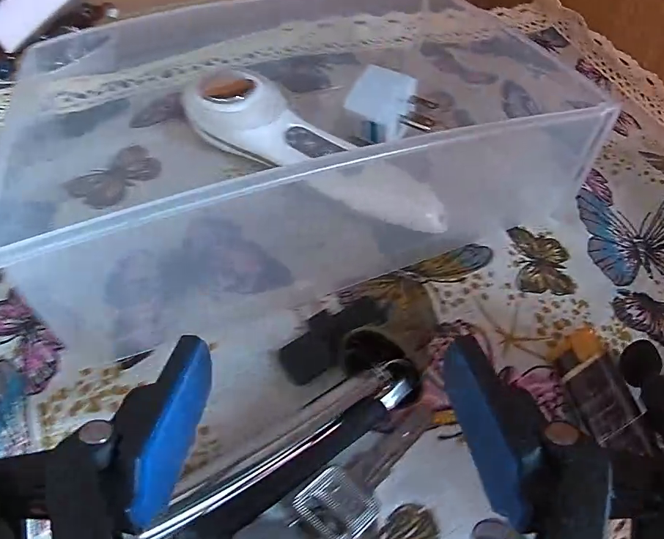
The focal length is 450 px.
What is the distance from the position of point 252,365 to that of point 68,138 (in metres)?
0.191

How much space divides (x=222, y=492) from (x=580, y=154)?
0.207 metres

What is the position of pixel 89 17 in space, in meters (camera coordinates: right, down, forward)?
(-0.174, -0.176, 0.250)

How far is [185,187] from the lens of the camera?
218mm

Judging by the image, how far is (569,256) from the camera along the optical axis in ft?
0.688

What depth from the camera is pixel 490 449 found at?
8.1cm

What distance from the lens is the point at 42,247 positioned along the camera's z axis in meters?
0.101

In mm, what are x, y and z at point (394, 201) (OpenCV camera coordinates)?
(22, -24, 154)

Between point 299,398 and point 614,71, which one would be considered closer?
point 299,398

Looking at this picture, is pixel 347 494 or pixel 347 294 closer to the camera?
pixel 347 494

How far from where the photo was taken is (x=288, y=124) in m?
0.217

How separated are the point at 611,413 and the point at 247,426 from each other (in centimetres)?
13.5

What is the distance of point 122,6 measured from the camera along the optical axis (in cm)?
29.5

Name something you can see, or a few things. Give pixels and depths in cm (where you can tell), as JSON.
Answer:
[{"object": "white plug adapter", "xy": [377, 108], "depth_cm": 22.9}, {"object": "clear plastic bin", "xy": [297, 167]}]

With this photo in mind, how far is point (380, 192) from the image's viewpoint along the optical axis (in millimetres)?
146

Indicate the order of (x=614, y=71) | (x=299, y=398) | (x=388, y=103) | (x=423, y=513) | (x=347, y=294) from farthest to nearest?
(x=614, y=71) → (x=388, y=103) → (x=347, y=294) → (x=299, y=398) → (x=423, y=513)

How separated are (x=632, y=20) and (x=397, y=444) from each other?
401 millimetres

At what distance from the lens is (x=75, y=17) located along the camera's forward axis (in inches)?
9.57
